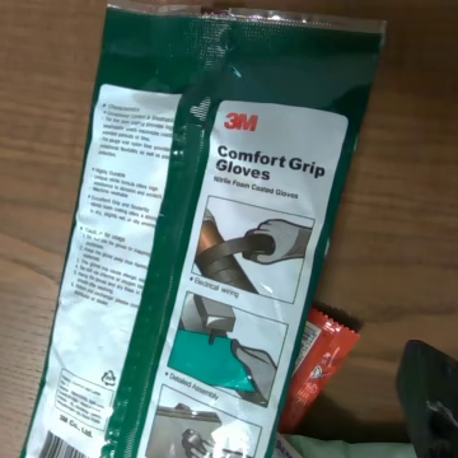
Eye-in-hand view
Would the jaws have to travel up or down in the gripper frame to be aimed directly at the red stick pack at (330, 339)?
Down.

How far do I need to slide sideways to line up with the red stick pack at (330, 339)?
0.073 meters to the right.

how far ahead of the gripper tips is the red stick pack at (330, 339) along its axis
~0.097 meters.

